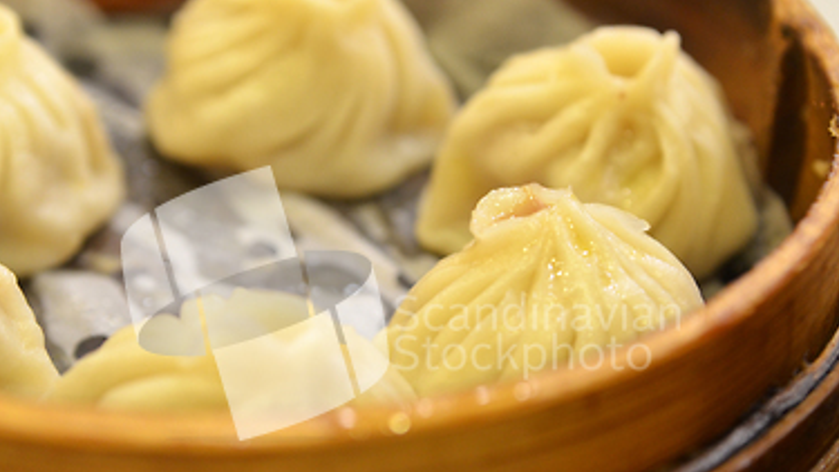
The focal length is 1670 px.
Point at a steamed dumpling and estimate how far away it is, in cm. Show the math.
Location: (200, 372)
Endpoints: (57, 385), (379, 350)
Size in the image = sqrt((379 - 57)^2 + (385 - 350)^2) = 324 px
Real size ≈ 5.0 cm
Distance = focal length * real size / size in the image = 1670 * 5.0 / 324 = 25.8 cm
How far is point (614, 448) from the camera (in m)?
0.232
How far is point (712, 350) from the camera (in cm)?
23.3
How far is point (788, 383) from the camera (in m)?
0.254
